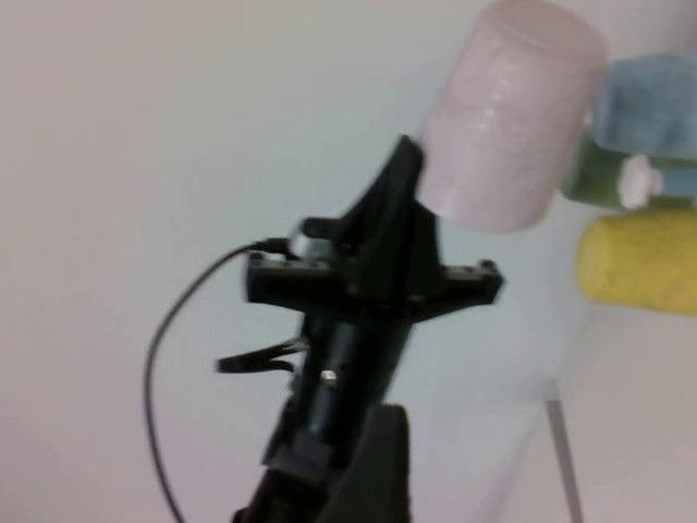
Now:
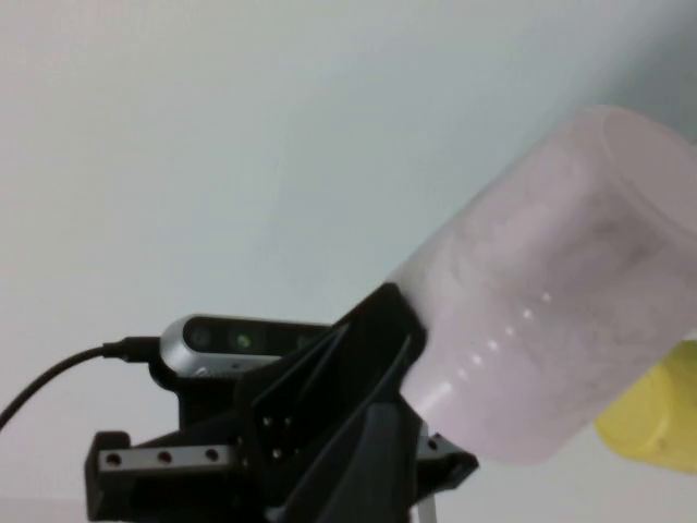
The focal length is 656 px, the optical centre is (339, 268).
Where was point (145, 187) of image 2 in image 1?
[257, 196]
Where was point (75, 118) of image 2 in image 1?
[209, 157]
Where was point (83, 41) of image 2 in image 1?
[206, 106]
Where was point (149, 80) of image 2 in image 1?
[247, 121]
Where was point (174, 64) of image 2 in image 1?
[259, 107]
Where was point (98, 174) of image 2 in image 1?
[228, 193]
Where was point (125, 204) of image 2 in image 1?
[247, 211]
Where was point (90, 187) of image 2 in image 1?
[225, 204]
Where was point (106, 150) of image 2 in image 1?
[230, 175]
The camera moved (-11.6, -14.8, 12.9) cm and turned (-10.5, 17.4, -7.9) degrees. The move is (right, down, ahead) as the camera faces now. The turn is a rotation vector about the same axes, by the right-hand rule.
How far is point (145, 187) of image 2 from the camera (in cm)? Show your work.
Same point in image 1: (257, 196)
Lens distortion: small
Corrected for the turn = (257, 196) rotated by (10.5, -17.4, 7.9) degrees = (53, 30)
Shift in y = 30 − 187 = -157 px
Pixels from centre = 30 − 268 = -238 px
Depth = (focal length × move down − pixels from centre × move ahead) / shift = (656 × (-14.8) − (-238) × 12.9) / (-157) = (-9708.8 − (-3070.2)) / (-157) = -6638.6 / (-157) = 42.3 cm
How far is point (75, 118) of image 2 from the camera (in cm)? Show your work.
Same point in image 1: (209, 157)
Lens distortion: small
Corrected for the turn = (209, 157) rotated by (10.5, -17.4, 7.9) degrees = (-4, -30)
Shift in y = -30 − 118 = -148 px
Pixels from centre = -30 − 268 = -298 px
Depth = (focal length × move down − pixels from centre × move ahead) / shift = (656 × (-14.8) − (-298) × 12.9) / (-148) = (-9708.8 − (-3844.2)) / (-148) = -5864.6 / (-148) = 39.6 cm
